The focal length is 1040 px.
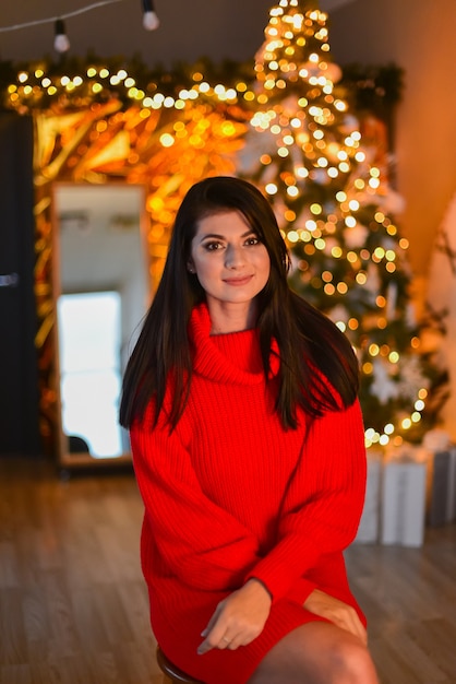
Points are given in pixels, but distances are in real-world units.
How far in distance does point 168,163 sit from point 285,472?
3.30 meters

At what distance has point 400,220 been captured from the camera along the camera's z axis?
181 inches

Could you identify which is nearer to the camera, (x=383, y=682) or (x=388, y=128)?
(x=383, y=682)

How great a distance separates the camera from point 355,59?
16.2 ft

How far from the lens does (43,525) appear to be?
13.0 ft

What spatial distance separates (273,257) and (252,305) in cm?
10

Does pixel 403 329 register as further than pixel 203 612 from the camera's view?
Yes

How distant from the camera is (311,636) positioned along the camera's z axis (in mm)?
1498

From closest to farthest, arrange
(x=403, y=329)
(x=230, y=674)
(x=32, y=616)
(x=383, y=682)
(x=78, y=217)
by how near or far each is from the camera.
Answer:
(x=230, y=674) < (x=383, y=682) < (x=32, y=616) < (x=403, y=329) < (x=78, y=217)

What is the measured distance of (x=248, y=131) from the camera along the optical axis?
396cm

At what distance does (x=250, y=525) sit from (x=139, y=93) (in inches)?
120

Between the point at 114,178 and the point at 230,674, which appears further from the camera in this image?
the point at 114,178

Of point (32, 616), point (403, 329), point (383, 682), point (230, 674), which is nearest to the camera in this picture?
point (230, 674)

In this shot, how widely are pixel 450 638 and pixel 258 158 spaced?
1.91 meters

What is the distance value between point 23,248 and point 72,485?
1158 mm

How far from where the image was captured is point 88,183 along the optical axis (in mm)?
4605

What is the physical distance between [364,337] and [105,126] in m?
1.71

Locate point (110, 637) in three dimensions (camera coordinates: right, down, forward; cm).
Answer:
(-32, 82, 287)

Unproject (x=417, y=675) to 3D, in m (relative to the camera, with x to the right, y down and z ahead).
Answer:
(0.47, 0.83, 2.59)

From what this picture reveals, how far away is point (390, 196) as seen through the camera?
395 centimetres

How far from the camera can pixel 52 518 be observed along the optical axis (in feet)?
13.2

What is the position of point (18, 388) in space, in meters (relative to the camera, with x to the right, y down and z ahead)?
(-1.01, 0.22, 4.99)

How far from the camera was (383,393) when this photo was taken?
147 inches
